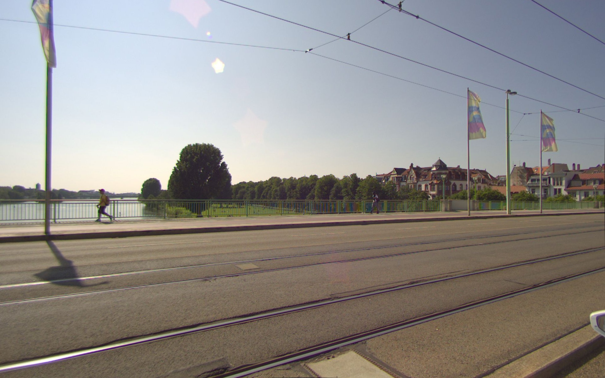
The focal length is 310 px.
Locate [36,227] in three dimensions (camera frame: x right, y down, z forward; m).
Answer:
(-10.42, 1.36, 12.06)

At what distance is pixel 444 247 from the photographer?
8.21m

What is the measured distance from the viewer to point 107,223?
13.8 metres

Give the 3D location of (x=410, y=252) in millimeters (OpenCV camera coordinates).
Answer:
(2583, 1433, 7572)

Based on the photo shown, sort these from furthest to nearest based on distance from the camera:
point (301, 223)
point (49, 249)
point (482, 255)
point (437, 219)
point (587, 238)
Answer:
point (437, 219)
point (301, 223)
point (587, 238)
point (49, 249)
point (482, 255)

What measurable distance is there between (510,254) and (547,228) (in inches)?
323

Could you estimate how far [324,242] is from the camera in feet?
28.8

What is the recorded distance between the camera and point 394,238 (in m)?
9.76

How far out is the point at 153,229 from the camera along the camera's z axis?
42.2 ft

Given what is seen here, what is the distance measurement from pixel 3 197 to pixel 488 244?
19959 mm

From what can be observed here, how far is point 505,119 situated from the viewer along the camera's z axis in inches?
1106

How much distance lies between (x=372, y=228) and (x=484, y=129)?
16.5 metres

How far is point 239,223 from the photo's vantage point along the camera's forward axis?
14754 millimetres

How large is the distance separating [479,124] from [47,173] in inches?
1071

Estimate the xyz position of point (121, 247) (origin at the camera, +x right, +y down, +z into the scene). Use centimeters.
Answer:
(-507, 150, 857)

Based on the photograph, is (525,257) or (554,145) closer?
(525,257)

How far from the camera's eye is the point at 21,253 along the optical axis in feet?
25.9

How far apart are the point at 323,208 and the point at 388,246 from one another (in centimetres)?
1518

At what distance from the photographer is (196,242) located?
9.45 m

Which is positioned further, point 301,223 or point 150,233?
point 301,223

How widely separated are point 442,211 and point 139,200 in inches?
878

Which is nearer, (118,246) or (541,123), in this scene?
(118,246)

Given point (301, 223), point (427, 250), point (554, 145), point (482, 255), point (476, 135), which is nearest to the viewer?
point (482, 255)
